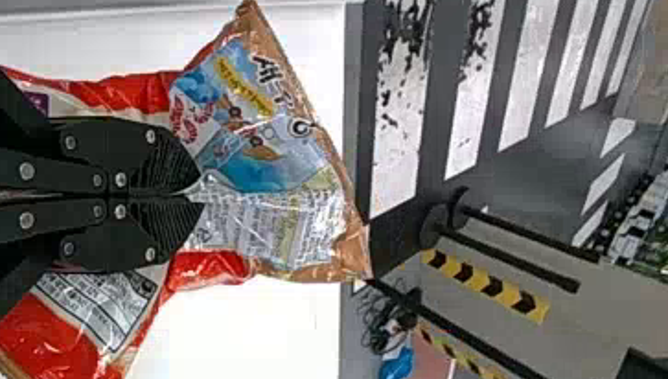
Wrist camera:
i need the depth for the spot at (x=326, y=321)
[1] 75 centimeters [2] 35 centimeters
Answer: [1] 75 centimeters
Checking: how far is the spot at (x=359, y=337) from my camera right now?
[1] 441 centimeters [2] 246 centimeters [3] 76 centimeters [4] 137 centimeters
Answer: [2] 246 centimeters
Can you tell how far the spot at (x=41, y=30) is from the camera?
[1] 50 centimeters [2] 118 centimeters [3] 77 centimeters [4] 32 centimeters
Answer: [4] 32 centimeters
